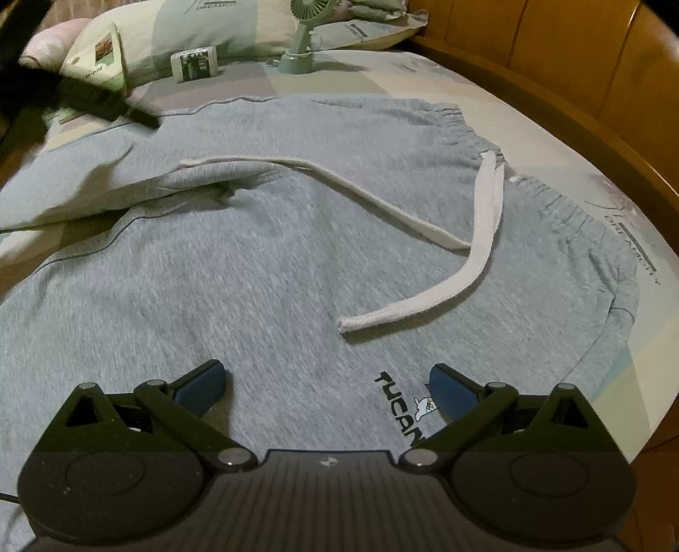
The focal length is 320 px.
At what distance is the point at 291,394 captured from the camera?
0.434 ft

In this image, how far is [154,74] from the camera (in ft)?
1.588

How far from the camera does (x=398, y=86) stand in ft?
1.459

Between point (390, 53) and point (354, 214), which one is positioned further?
point (390, 53)

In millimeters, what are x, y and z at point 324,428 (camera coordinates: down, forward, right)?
(58, 128, -3)

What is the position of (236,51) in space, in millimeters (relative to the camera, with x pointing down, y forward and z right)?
(-500, 495, -196)

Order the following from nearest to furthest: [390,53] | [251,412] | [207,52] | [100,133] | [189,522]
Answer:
[189,522] < [251,412] < [100,133] < [207,52] < [390,53]

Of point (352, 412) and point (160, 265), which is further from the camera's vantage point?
point (160, 265)

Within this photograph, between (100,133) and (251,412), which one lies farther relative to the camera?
(100,133)

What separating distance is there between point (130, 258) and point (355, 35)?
2.823ft

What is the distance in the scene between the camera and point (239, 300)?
162 mm

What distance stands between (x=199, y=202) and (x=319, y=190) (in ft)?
0.291

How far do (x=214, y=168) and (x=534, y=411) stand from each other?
224 mm

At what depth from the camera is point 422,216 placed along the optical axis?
0.203 metres

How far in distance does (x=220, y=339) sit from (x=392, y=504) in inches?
4.82

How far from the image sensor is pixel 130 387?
4.99 inches

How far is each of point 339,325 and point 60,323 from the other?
6.79 inches

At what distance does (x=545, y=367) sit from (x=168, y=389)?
181mm

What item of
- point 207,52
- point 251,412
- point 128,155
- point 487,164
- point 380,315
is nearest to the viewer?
point 251,412

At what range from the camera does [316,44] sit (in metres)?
0.640

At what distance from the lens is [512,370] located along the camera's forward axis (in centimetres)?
14.4

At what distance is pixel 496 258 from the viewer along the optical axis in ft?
0.618

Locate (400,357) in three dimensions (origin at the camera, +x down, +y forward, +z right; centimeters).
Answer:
(3.1, 14.6, 3.3)
